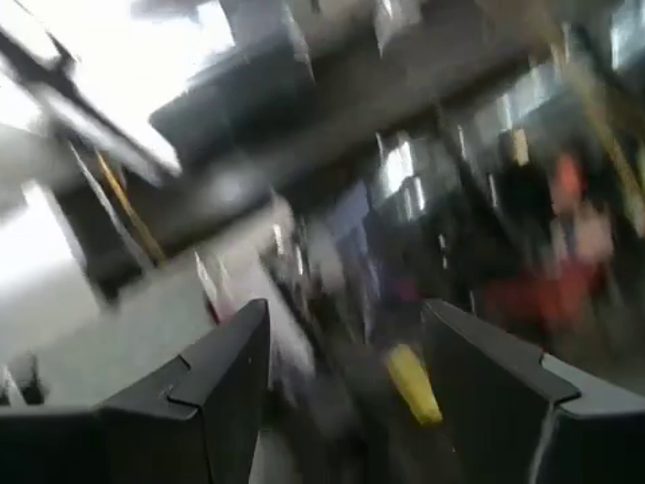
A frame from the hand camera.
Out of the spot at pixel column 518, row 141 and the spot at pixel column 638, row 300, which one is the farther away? spot at pixel column 518, row 141
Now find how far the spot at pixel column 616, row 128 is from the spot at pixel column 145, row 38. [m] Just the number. 3.35
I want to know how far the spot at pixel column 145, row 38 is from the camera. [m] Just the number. 2.20
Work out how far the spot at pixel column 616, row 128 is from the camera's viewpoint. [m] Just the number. 3.35
